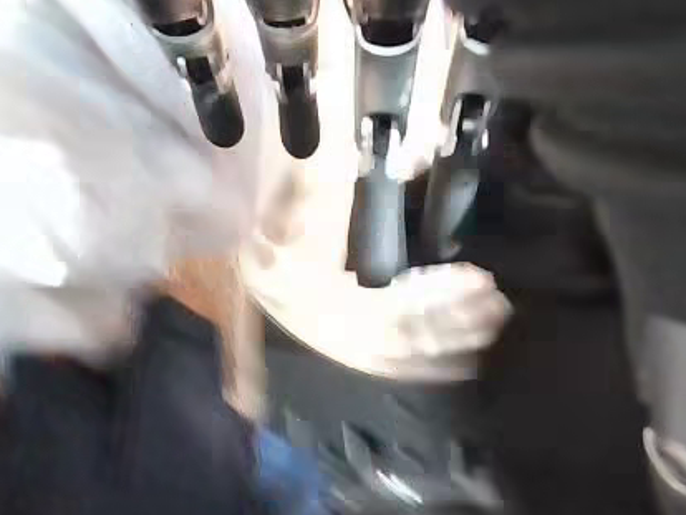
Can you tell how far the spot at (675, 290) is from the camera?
0.079 m

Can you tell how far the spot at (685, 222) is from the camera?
0.070 m

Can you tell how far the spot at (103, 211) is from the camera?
0.208 m

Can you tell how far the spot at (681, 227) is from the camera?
0.071 m

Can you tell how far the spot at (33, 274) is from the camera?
0.195 m

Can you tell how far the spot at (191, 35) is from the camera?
0.115 m

